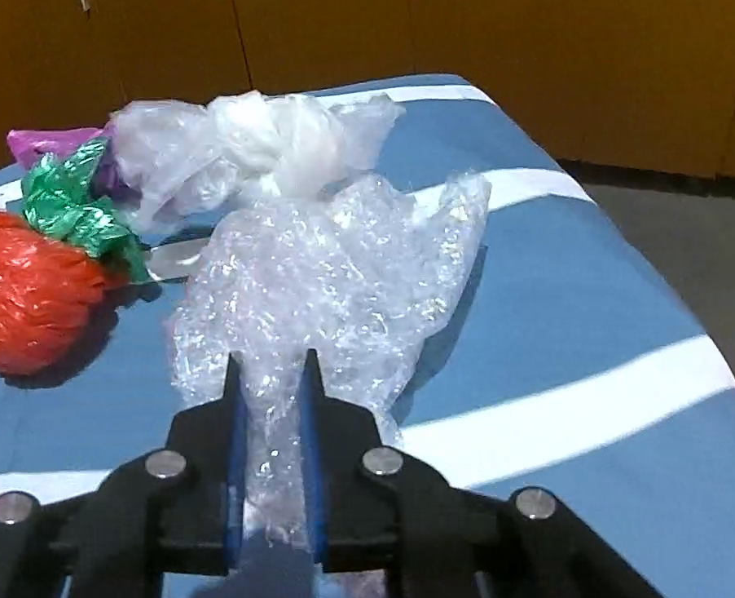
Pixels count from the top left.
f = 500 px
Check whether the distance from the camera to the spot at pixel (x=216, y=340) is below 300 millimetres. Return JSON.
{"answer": true}
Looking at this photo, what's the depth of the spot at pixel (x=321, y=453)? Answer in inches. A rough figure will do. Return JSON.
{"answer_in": 3}
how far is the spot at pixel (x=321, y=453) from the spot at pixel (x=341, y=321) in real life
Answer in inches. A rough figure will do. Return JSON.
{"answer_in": 2}
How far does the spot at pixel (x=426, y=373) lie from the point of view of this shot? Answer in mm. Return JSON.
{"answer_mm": 192}
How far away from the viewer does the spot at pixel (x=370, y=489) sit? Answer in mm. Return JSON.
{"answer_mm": 80}
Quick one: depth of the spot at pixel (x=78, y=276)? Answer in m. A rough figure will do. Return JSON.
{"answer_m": 0.18}
